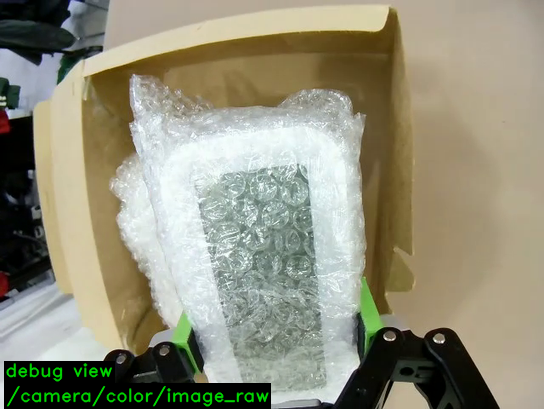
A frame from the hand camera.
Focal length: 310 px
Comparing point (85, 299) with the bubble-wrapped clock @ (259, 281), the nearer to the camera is the bubble-wrapped clock @ (259, 281).
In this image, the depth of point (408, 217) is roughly 13 centimetres.
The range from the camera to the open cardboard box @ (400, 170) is 13 centimetres.
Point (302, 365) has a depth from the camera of 12 centimetres.
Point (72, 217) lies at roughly 20 centimetres from the camera.
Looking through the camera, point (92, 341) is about 117 centimetres away.
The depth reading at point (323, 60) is 19 centimetres.
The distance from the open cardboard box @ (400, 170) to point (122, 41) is 27 centimetres.
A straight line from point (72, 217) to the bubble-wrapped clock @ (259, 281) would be 17 centimetres long.
